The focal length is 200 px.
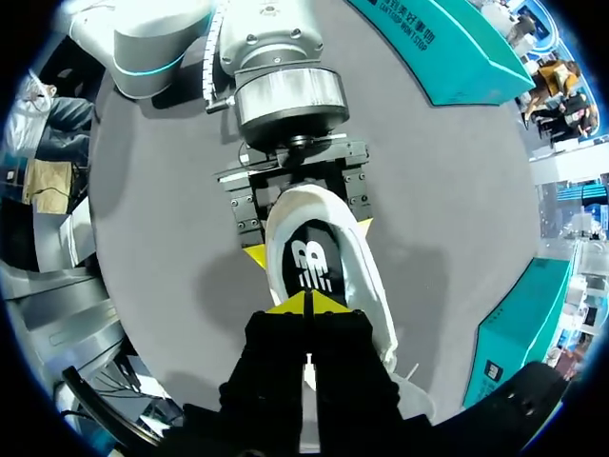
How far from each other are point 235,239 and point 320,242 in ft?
0.328

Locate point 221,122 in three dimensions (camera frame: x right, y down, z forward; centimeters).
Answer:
(-11.2, -12.4, 21.9)

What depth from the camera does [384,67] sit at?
9.41 inches

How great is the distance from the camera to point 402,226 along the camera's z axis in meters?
0.234

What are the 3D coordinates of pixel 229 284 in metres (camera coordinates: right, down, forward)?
(-0.093, 0.076, 0.216)

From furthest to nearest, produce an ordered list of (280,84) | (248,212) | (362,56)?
(362,56) → (248,212) → (280,84)

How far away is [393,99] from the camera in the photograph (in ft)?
0.780

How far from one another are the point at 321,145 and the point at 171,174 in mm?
196

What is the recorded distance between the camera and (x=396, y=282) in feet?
0.763

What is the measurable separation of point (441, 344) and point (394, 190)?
10.71 inches

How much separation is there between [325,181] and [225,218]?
0.122 m

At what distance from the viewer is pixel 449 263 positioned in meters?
0.240

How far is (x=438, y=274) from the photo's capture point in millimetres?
238

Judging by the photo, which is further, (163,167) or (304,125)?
(163,167)

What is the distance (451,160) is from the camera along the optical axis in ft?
0.798

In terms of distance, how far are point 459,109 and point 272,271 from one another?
39.7cm

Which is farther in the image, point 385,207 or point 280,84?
point 385,207

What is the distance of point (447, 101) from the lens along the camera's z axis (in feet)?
0.732

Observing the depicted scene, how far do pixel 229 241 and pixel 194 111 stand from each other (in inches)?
7.28

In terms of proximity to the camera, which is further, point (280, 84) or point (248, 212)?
point (248, 212)

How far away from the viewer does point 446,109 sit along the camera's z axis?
0.246 metres

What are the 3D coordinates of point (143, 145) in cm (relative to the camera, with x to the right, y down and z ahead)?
(-24.5, -11.0, 20.8)

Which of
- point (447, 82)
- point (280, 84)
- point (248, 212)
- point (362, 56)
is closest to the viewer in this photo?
point (280, 84)
